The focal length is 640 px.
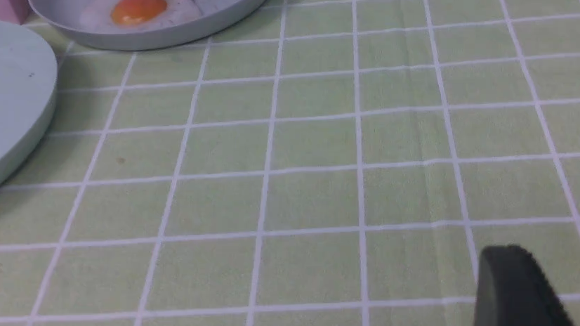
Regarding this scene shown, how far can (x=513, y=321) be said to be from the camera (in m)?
0.089

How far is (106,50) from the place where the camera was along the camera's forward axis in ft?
1.398

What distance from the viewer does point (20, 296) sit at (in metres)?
0.295

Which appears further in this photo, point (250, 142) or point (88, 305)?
point (250, 142)

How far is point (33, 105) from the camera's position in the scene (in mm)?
386

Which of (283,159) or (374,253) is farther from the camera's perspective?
(283,159)

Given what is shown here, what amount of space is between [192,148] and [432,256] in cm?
14.3

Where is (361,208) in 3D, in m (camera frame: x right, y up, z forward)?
(0.034, -0.021, 0.300)

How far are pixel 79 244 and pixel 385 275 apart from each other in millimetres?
146

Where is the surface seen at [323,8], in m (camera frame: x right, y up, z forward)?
(0.022, 0.104, 0.426)

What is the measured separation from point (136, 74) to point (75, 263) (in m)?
0.142

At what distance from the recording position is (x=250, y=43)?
408 mm

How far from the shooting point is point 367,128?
0.336 meters

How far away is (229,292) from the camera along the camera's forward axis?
28.0cm

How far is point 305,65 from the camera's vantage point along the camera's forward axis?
0.383m

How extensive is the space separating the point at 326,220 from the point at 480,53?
14.8cm

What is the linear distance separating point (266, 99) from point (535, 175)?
15.3 centimetres

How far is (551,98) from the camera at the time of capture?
330 millimetres

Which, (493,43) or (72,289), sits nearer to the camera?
(72,289)

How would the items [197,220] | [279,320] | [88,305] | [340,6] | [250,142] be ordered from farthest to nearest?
[340,6] > [250,142] > [197,220] > [88,305] > [279,320]

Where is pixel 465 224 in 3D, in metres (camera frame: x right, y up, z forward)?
(0.079, -0.028, 0.284)

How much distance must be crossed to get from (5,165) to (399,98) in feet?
0.698

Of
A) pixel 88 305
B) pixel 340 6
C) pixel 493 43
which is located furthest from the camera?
pixel 340 6
